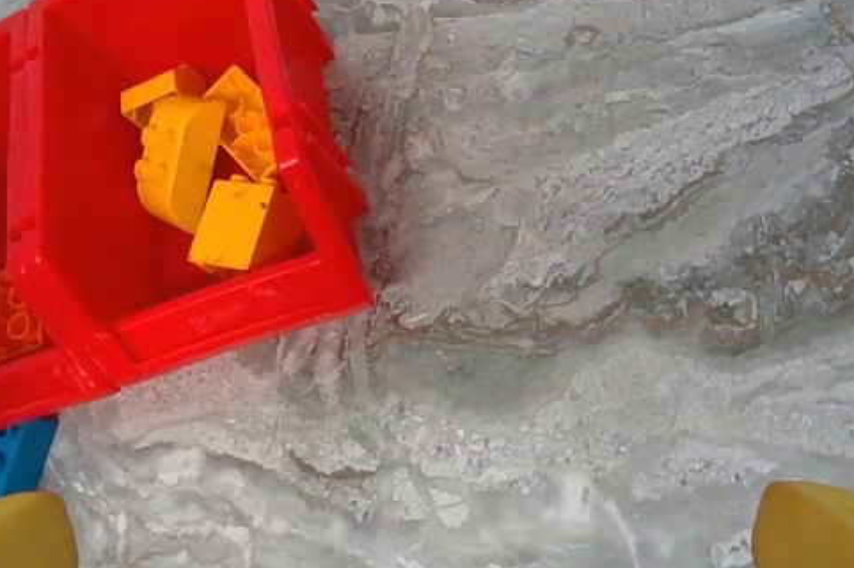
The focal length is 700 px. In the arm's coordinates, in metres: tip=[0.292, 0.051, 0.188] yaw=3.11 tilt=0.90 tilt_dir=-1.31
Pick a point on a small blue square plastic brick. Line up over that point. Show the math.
Small blue square plastic brick: pixel (0, 464)
Going straight down, the gripper lands at: (586, 540)
Error right in the image ≈ -0.252 m
Error up in the image ≈ 0.037 m
Image right, in the arm's axes = (cos(yaw), sin(yaw)) = (cos(3.11), sin(3.11)) = (-1.000, 0.032)
Image up, in the arm's axes = (-sin(yaw), cos(yaw)) = (-0.032, -1.000)
Move = error right × image right + error up × image up = -0.252 × (-1.000, 0.032) + 0.037 × (-0.032, -1.000) = (0.251, -0.045) m
Target = tip + move = (0.292, 0.051) + (0.251, -0.045) = (0.543, 0.006) m
Length of the move = √(0.251² + (-0.045)²) = 0.255 m
Lined up before moving (within 0.02 m)? 0.255 ≥ 0.02, so no
